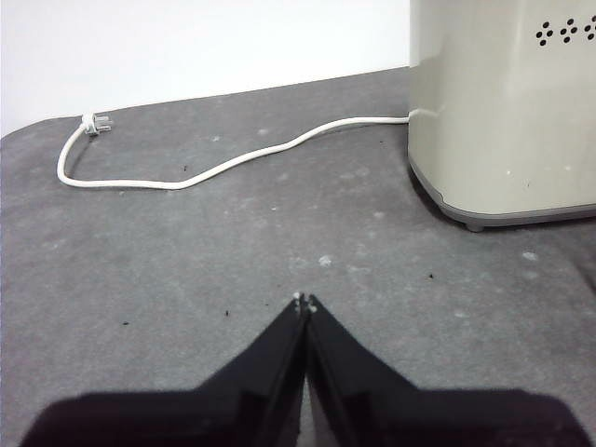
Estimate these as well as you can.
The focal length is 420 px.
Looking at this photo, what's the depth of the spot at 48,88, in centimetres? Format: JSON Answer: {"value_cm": 69.5}
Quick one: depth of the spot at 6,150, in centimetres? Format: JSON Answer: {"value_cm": 62.2}
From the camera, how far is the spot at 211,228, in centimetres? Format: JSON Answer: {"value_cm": 38.3}
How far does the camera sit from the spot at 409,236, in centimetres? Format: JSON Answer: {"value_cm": 33.7}
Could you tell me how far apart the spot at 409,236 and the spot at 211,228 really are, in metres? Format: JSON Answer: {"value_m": 0.174}
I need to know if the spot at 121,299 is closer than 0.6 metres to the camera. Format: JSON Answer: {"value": true}
